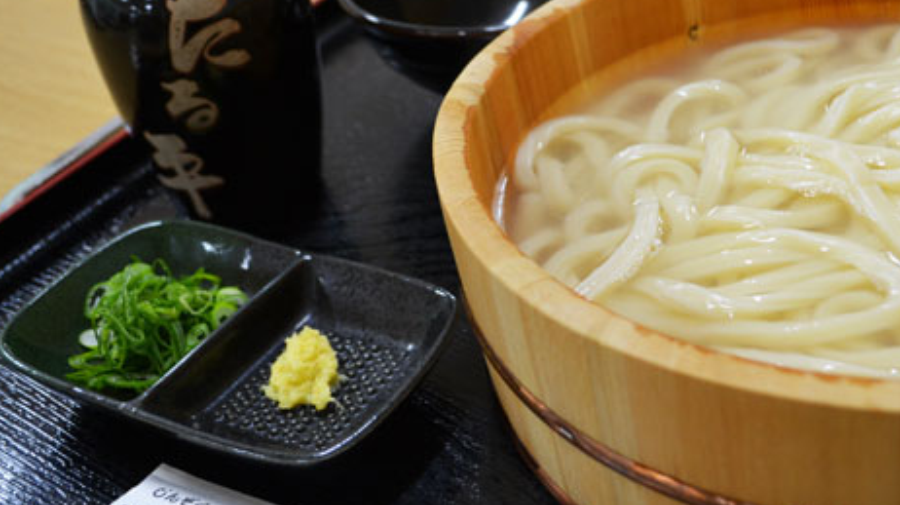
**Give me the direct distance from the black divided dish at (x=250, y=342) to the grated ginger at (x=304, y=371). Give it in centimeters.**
Roughly 3.4 centimetres.

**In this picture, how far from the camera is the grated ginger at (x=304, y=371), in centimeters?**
Roughly 46.0 centimetres.

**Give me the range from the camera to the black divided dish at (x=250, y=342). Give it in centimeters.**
Roughly 48.5 centimetres.

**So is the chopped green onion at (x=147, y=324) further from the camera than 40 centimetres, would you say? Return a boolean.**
True

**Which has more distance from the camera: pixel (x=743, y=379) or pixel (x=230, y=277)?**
Pixel (x=230, y=277).

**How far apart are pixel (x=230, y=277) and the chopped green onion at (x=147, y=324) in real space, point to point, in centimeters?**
Roughly 4.1 centimetres.

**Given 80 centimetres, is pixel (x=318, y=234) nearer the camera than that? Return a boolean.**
True

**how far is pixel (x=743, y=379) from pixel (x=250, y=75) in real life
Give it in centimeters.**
Roughly 24.3 centimetres.

